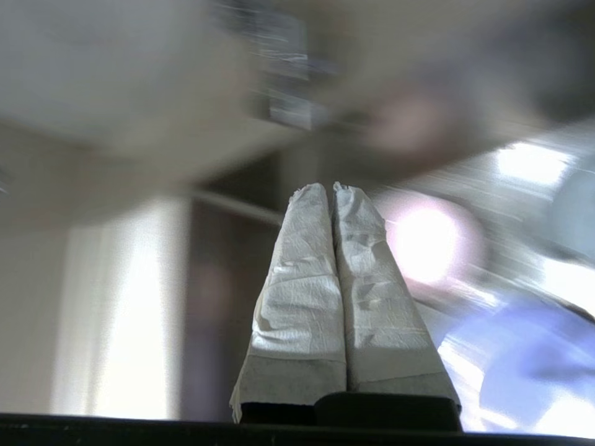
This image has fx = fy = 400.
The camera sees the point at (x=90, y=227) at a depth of 660 mm.
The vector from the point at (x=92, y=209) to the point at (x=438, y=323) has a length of 570 mm.
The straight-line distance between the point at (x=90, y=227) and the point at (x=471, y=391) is 609 mm.
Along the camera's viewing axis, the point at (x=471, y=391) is 436 mm out.
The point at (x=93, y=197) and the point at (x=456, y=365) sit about 610 mm from each other.
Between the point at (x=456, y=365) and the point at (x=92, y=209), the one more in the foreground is the point at (x=456, y=365).
